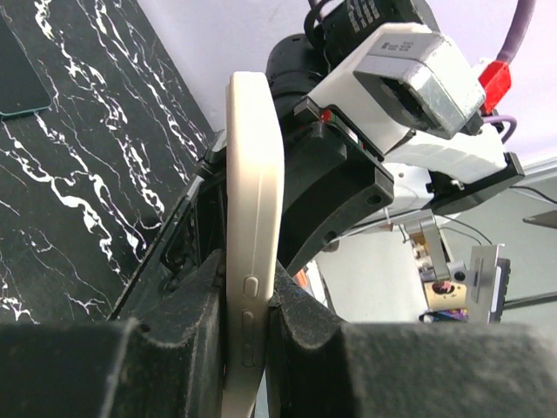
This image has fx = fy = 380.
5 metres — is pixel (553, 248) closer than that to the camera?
yes
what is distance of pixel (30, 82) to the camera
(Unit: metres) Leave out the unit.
0.345
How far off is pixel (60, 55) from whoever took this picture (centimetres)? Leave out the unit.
40.4
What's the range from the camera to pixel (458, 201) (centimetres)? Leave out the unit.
50.0
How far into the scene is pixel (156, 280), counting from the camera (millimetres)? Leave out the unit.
442
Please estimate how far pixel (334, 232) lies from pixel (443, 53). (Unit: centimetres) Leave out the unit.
10.5
